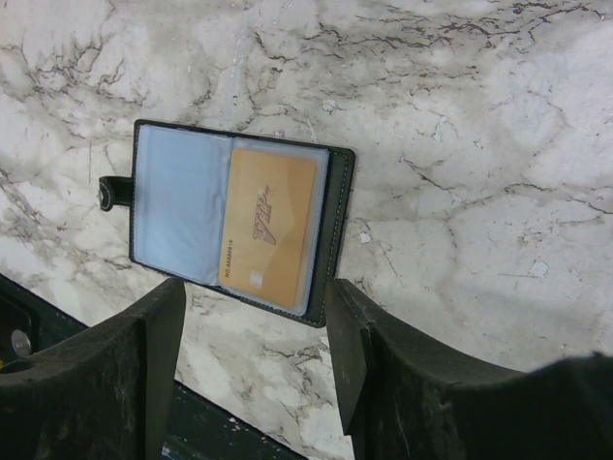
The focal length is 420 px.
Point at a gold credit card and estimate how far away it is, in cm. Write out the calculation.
Position in the image: (270, 191)
Edge pixels: (259, 297), (275, 154)
Size in pixels = sqrt((275 - 259)^2 + (297 - 154)^2) = 144 px
Actual size ≈ 8.6 cm
Distance = focal length * actual size / size in pixels = 420 * 8.6 / 144 = 25.1 cm
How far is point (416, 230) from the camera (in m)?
0.215
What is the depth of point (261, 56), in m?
0.240
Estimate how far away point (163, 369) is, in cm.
11.5
